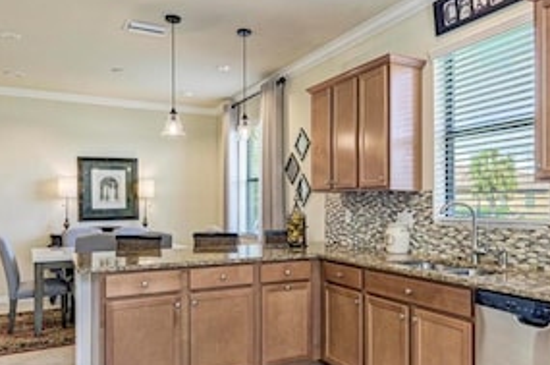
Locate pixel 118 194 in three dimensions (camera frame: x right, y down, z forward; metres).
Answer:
(-2.20, 0.18, 7.66)

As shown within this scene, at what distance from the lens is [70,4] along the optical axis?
412 centimetres

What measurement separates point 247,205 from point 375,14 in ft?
12.2

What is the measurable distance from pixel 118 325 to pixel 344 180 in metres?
1.94

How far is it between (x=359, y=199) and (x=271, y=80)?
2246 millimetres

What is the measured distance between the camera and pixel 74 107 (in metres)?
7.50

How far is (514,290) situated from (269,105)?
423 centimetres

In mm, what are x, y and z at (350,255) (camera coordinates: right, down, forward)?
(569, 541, 3692)

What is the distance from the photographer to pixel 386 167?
11.8ft

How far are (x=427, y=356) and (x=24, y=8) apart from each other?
3915mm

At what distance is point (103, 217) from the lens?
7.52m

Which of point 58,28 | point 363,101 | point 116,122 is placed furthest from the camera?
point 116,122

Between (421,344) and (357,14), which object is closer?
(421,344)

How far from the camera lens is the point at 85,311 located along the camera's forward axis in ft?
12.1

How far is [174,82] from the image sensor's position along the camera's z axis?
21.3ft

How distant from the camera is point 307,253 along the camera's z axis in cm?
387

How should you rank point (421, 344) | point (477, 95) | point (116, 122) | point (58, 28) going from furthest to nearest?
point (116, 122) > point (58, 28) > point (477, 95) > point (421, 344)

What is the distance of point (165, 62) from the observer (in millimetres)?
5741

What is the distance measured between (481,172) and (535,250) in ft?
2.20

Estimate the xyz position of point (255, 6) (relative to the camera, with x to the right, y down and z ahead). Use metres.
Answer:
(-0.12, -1.36, 4.05)

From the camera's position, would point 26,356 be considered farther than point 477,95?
Yes

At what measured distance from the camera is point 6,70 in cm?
619

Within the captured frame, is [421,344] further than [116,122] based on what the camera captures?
No
